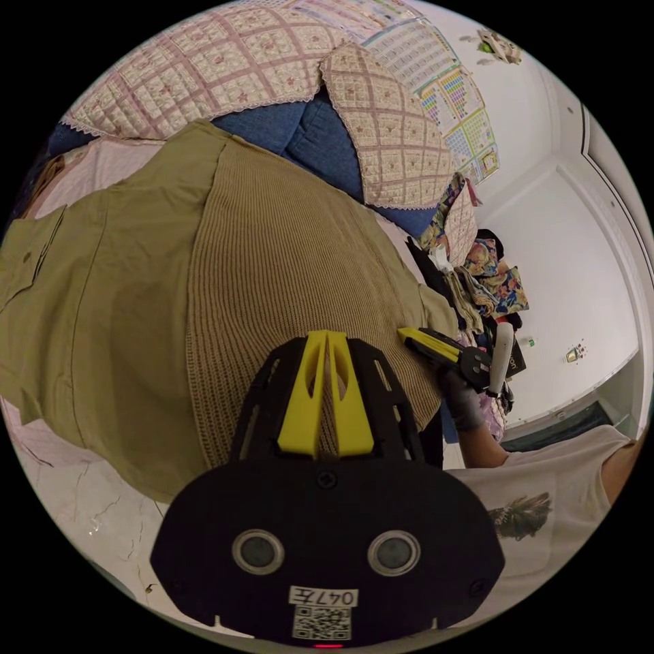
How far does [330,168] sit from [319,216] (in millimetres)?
714

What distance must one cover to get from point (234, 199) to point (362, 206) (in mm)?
1383

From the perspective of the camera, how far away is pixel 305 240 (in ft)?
2.359

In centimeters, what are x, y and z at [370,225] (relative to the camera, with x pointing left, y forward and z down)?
(-32.3, 134.8, -84.2)

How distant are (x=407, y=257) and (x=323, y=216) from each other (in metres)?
1.028

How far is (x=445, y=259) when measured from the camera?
273.5cm

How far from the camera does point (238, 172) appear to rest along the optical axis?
0.666 meters

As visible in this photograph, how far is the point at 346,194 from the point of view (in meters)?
1.403

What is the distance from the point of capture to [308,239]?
737mm

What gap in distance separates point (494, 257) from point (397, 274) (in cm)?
436.5

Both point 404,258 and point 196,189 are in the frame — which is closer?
point 196,189

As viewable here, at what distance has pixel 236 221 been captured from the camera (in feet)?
1.771

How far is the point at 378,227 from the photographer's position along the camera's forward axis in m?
1.461

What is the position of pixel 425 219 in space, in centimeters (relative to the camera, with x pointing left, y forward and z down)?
(-128.3, 210.1, -151.2)

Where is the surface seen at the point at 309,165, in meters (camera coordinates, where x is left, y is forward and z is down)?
(0.148, 1.119, -1.269)

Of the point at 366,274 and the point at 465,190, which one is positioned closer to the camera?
the point at 366,274

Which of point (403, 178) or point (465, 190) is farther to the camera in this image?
point (465, 190)

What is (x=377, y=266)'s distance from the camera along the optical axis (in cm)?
105.5

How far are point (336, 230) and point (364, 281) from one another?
0.352 m

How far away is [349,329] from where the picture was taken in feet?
2.074

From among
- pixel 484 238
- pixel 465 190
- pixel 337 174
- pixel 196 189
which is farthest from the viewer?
pixel 484 238

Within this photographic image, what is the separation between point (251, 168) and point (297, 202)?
0.340 m

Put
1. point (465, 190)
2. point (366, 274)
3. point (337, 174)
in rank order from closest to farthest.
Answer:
point (366, 274) < point (337, 174) < point (465, 190)
